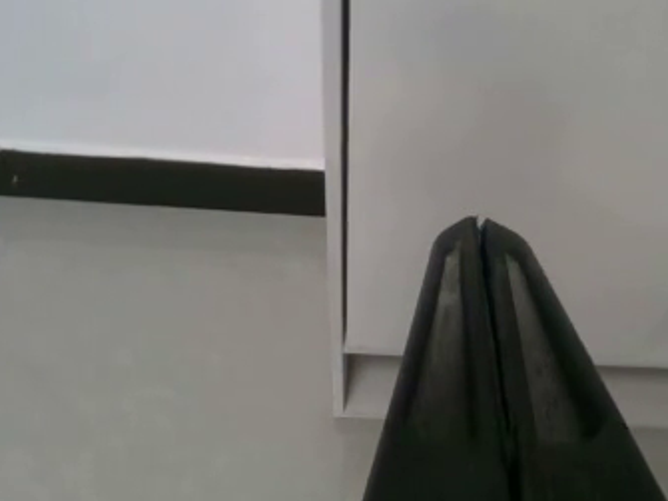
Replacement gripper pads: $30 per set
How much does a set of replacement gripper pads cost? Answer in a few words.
$30 per set

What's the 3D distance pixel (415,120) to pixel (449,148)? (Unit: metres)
~0.022 metres

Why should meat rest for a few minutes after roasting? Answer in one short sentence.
Resting helps the meat keep more of its juices when it is cut.

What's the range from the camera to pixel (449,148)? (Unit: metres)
~0.281 metres

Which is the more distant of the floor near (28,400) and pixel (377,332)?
the floor near (28,400)

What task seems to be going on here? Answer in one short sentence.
No clear task can be seen, as the closed gripper is holding nothing visible in front of a pale panel.

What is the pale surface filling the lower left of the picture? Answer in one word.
Floor

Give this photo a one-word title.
Gripper

